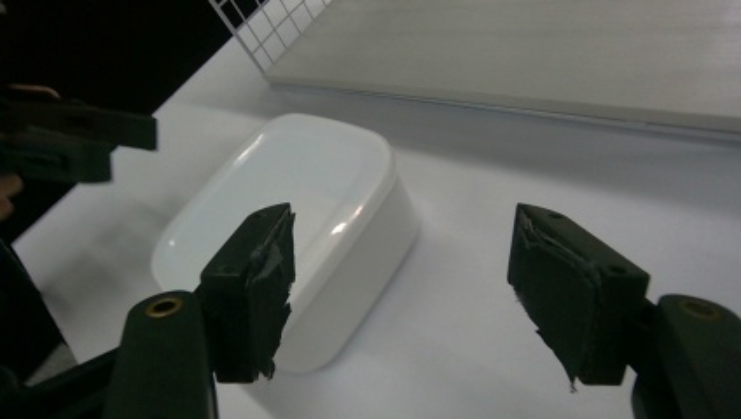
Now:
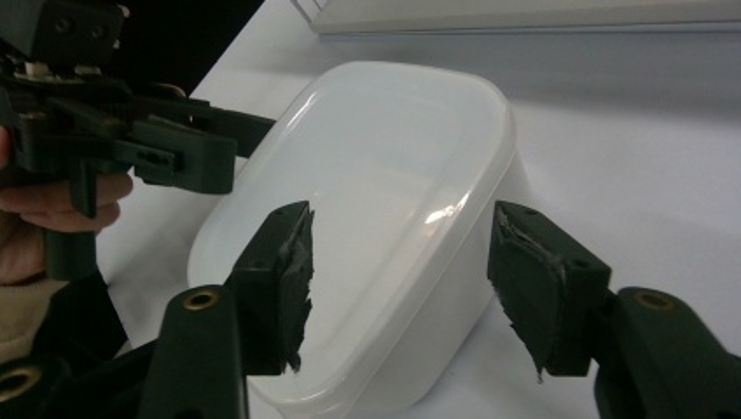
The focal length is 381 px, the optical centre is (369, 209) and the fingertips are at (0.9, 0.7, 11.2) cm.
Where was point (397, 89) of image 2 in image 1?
[323, 137]
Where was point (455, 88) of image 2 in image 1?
[359, 139]
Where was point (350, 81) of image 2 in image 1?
[291, 127]
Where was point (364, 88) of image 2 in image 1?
[301, 134]
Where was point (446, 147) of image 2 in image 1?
[349, 179]
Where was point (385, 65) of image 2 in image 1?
[317, 119]
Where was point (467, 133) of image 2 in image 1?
[363, 170]
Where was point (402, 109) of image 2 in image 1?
[325, 151]
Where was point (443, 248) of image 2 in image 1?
[336, 251]
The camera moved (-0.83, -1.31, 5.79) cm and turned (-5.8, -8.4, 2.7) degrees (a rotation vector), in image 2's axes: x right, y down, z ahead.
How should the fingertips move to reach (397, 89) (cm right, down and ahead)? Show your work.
Same point in image 1: (323, 137)
Lens distortion: small
With the camera's turn undone = (323, 137) rotated by (5.8, 8.4, -2.7) degrees = (374, 98)
Parallax in x = 374 - 397 = -23 px
Pixels from centre = 374 - 369 = 5 px
Depth = (focal length * move right - pixels from centre * move ahead) / parallax = (381 * (-0.83) - 5 * 5.79) / (-23) = (-316.23 - 28.95) / (-23) = -345.18 / (-23) = 15.0 cm
Right of the camera = (x - centre x) * depth / focal length = (397 - 369) * 15.0 / 381 = 1.1 cm
Down from the camera = (y - centre y) * depth / focal length = (89 - 209) * 15.0 / 381 = -4.7 cm
Offset = (right, down, depth) - fingertips = (1.1, -4.7, 15.0) - (0.9, 0.7, 11.2) = (0.2, -5.4, 3.8) cm
Would the fingertips close on that exact spot? no
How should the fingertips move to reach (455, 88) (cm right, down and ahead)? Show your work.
Same point in image 1: (359, 139)
Lens distortion: small
With the camera's turn undone = (359, 139) rotated by (5.8, 8.4, -2.7) degrees = (411, 97)
Parallax in x = 411 - 455 = -44 px
Pixels from centre = 411 - 369 = 42 px
Depth = (focal length * move right - pixels from centre * move ahead) / parallax = (381 * (-0.83) - 42 * 5.79) / (-44) = (-316.23 - 243.18) / (-44) = -559.41 / (-44) = 12.7 cm
Right of the camera = (x - centre x) * depth / focal length = (455 - 369) * 12.7 / 381 = 2.9 cm
Down from the camera = (y - centre y) * depth / focal length = (88 - 209) * 12.7 / 381 = -4.0 cm
Offset = (right, down, depth) - fingertips = (2.9, -4.0, 12.7) - (0.9, 0.7, 11.2) = (2.0, -4.7, 1.5) cm
Would the fingertips close on that exact spot? no
